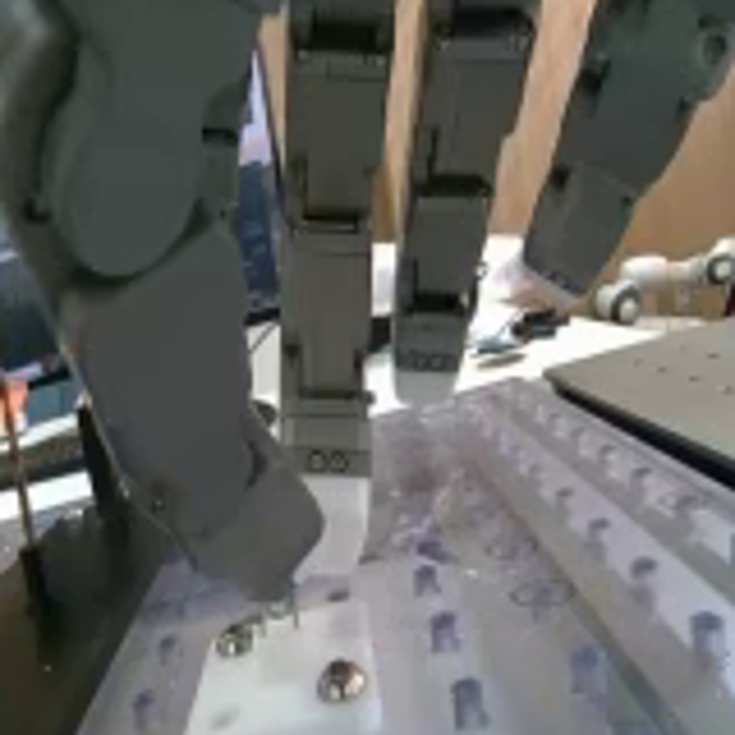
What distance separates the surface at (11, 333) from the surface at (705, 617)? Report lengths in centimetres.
The straight-line distance between the surface at (11, 333) and the surface at (705, 617) is 107.2 centimetres.
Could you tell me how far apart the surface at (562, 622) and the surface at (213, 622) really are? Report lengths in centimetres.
The 3D distance between the surface at (562, 622) and the surface at (213, 622) comes to 9.5 centimetres.
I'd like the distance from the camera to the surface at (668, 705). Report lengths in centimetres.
Relative to the camera, the surface at (668, 705) sits at a depth of 11.3 centimetres.
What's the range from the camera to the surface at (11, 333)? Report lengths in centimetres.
As far as I can tell, the surface at (11, 333) is 98.2 centimetres from the camera.
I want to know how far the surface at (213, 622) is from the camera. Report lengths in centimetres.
From where the picture was taken, the surface at (213, 622) is about 17.6 centimetres away.
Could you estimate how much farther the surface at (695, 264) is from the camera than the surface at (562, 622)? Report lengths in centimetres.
The depth offset of the surface at (695, 264) relative to the surface at (562, 622) is 229.6 centimetres.
